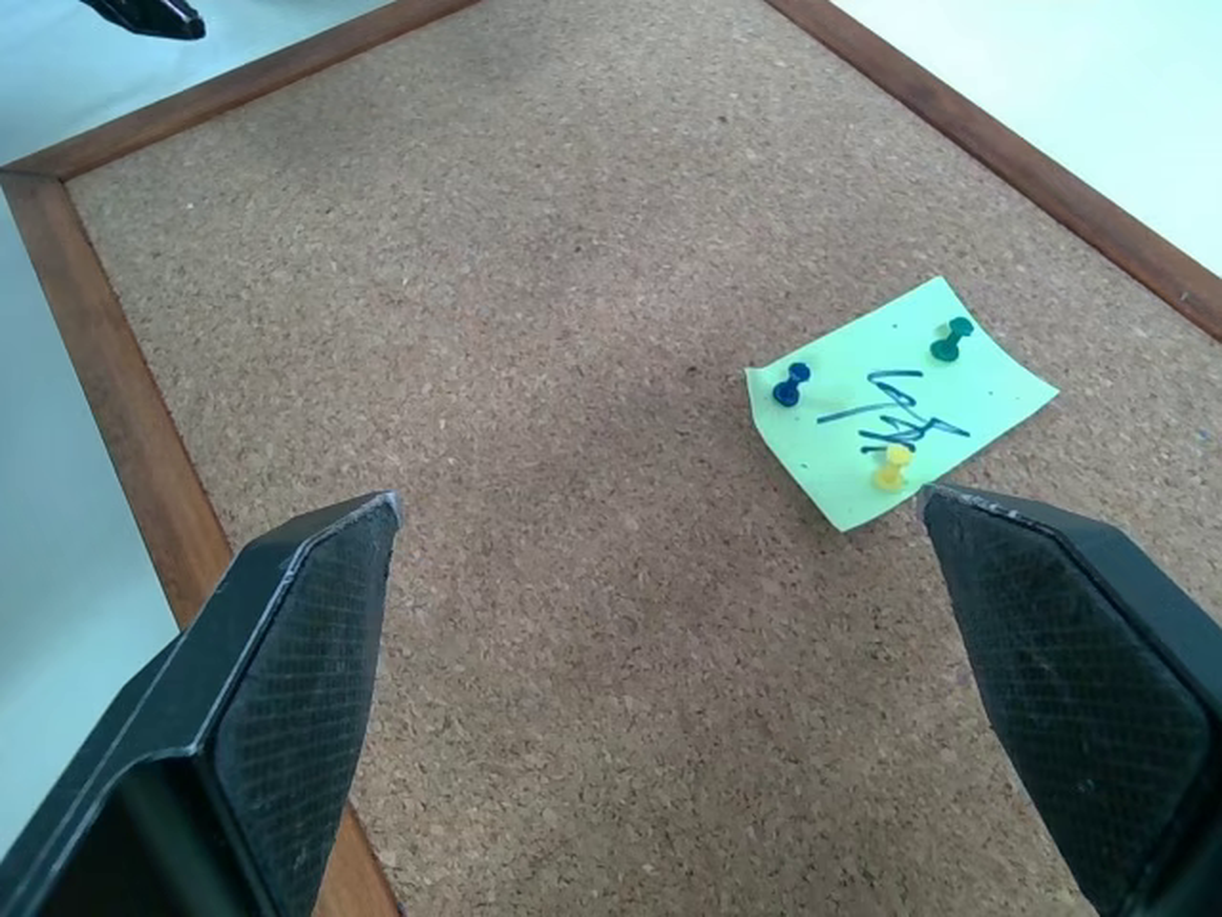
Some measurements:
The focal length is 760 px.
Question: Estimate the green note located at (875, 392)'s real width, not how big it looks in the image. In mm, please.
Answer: Approximately 52 mm.

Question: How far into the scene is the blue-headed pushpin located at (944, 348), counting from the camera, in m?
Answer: Close to 0.216 m.

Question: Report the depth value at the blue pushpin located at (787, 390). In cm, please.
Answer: Approximately 21.2 cm.

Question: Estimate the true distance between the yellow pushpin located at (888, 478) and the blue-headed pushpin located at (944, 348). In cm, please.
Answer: Looks like 4.7 cm.

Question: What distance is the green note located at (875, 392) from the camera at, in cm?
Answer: Approximately 21.2 cm.

